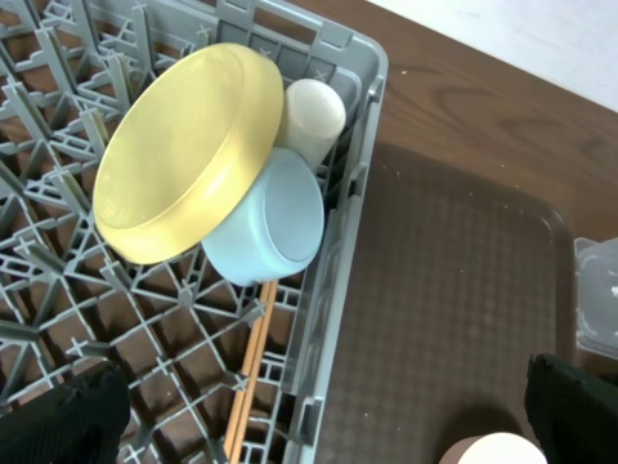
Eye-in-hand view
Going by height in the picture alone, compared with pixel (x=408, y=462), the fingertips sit higher.
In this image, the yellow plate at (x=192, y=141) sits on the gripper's left.
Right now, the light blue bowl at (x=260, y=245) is 0.214 meters from the gripper tips.
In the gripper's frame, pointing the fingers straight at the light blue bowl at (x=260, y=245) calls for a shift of 0.045 meters to the left and 0.070 meters down.
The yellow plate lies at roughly 0.273 meters from the camera.
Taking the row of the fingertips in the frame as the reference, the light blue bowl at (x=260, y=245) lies above it.
